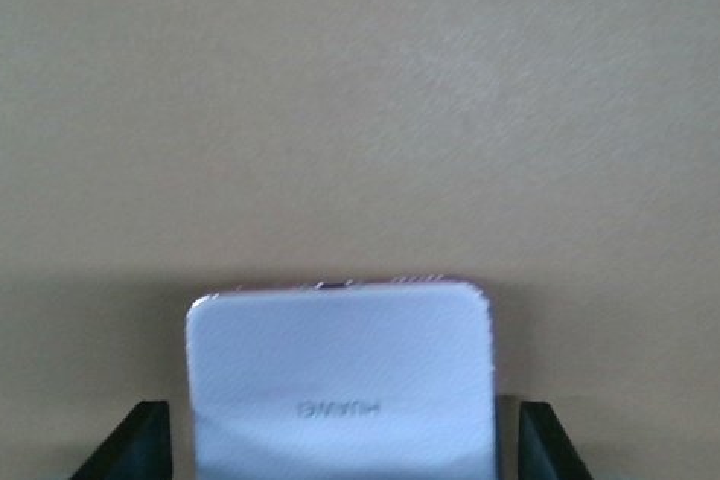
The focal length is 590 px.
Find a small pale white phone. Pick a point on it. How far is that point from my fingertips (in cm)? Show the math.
Where the fingertips would meet: pixel (345, 415), depth: about 16.4 cm
Small pale white phone: pixel (341, 403), depth: about 13.9 cm
Ahead = object depth - fingertip depth = 13.9 - 16.4 = -2.5 cm
Right of the fingertips: about 0.1 cm
Down from the fingertips: about -1.2 cm
Straight-line distance = sqrt(ahead^2 + right^2 + down^2) = sqrt((-2.5)^2 + 0.1^2 + (-1.2)^2) = 2.8 cm
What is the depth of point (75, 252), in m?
0.153
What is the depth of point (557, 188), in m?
0.154
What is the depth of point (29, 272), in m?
0.153
